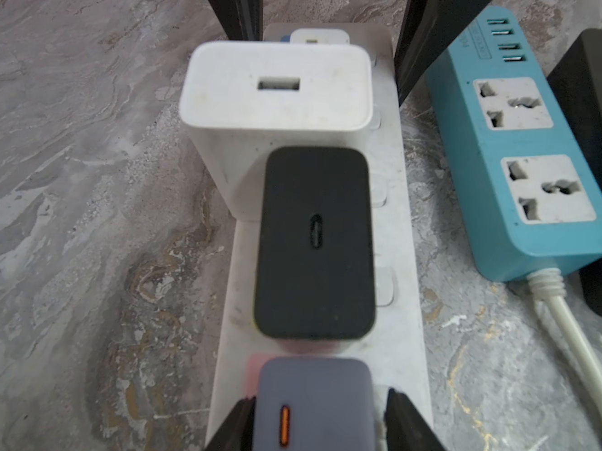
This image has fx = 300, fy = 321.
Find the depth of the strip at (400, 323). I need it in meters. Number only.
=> 0.107
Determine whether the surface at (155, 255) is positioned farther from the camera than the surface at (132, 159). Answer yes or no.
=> no
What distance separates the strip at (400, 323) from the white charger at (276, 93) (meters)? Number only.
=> 0.083
